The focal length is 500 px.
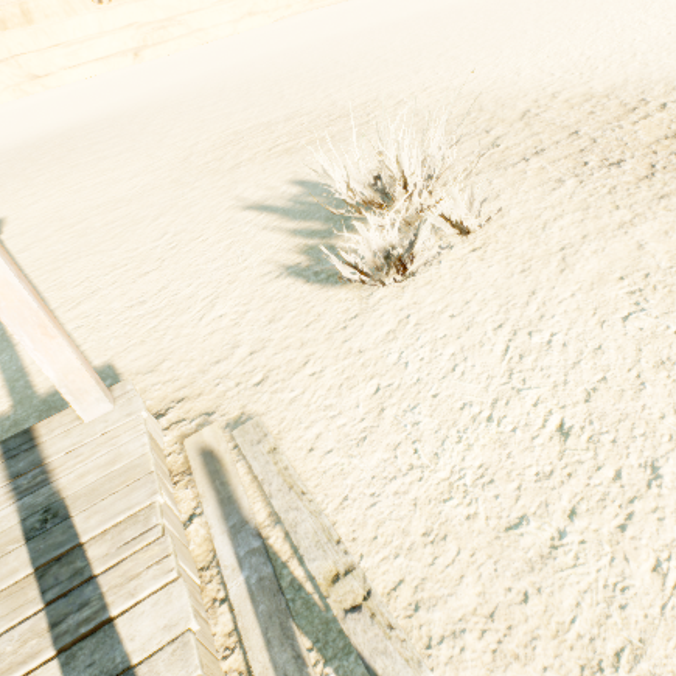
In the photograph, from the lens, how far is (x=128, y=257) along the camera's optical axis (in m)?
6.89

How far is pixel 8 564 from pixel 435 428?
2.15m

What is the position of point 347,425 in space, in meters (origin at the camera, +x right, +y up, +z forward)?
(0.07, -0.54, 3.10)

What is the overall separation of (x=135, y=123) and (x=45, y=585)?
65.4 ft

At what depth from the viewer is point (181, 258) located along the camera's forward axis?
6291 millimetres

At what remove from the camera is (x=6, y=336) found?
19.1 ft

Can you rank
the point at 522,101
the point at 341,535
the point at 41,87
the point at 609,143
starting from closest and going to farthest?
the point at 341,535 < the point at 609,143 < the point at 522,101 < the point at 41,87

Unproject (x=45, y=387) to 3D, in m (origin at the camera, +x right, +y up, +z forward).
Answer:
(-2.50, -0.42, 4.63)

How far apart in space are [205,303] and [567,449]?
3708mm

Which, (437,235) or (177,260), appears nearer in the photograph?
(437,235)

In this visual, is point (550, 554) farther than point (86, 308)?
No

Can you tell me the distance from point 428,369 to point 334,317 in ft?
3.72

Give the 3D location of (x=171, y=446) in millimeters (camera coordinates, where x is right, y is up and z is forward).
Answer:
(-1081, -718, 3459)

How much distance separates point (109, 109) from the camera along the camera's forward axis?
2709 centimetres

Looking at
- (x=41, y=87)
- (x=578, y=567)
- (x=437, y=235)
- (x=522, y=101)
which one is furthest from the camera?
(x=41, y=87)

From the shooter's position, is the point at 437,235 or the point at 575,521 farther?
the point at 437,235

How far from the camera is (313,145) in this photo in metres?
9.18

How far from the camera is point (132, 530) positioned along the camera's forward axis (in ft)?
7.79

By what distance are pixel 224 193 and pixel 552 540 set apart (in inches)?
289

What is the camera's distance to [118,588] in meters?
2.14

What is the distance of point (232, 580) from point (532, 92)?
868 centimetres

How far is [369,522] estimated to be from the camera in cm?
250

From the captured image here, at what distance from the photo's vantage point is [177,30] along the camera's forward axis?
7963 cm
